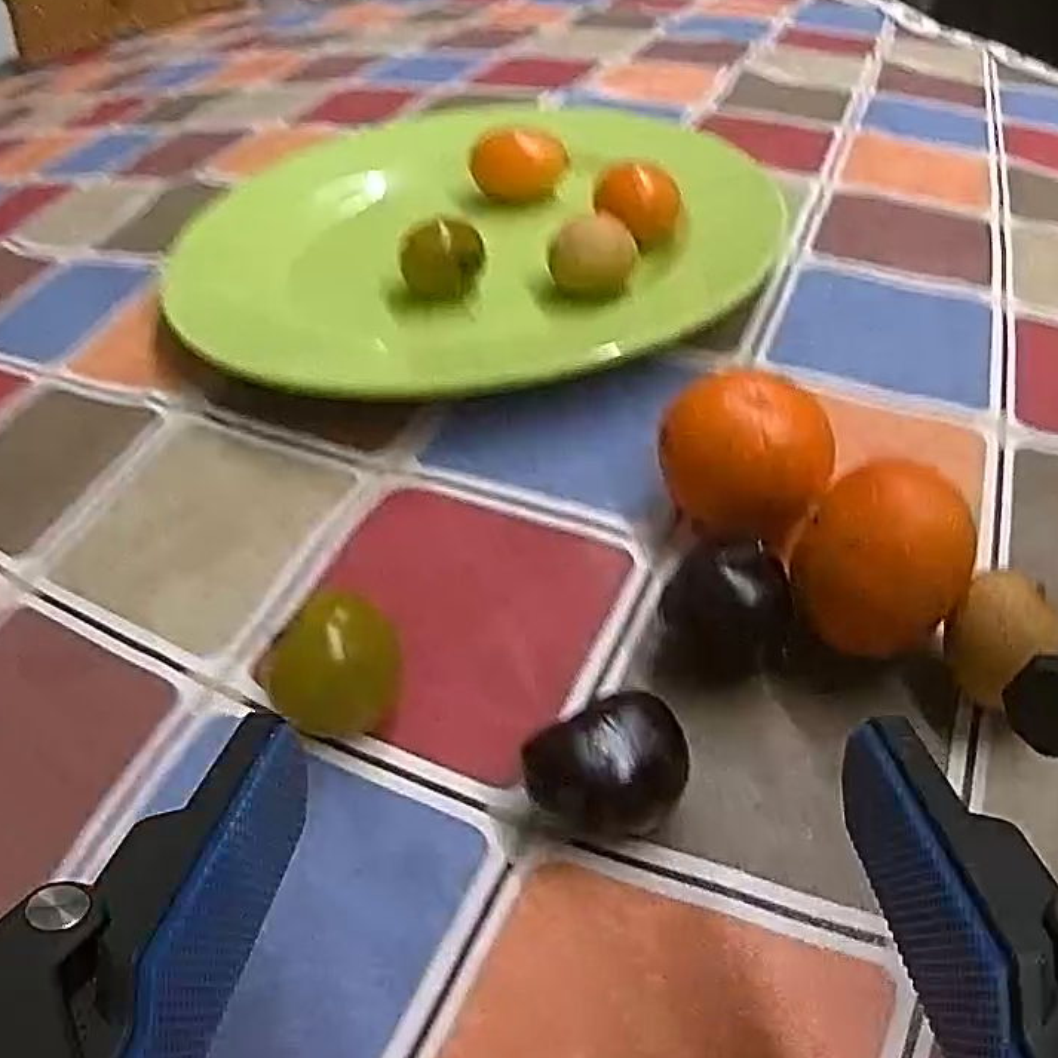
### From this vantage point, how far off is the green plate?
0.307 metres

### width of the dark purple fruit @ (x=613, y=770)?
0.027 metres

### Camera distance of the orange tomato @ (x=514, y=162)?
0.328 metres

